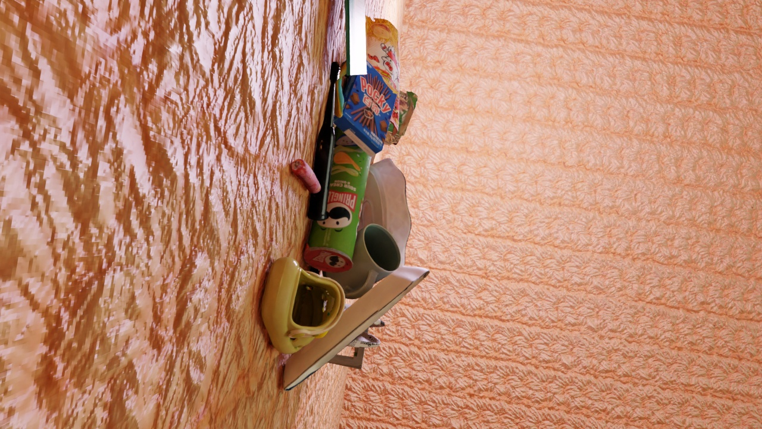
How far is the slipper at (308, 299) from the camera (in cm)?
61.9
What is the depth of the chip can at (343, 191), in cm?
83.0
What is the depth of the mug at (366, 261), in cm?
84.3
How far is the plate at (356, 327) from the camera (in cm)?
79.3
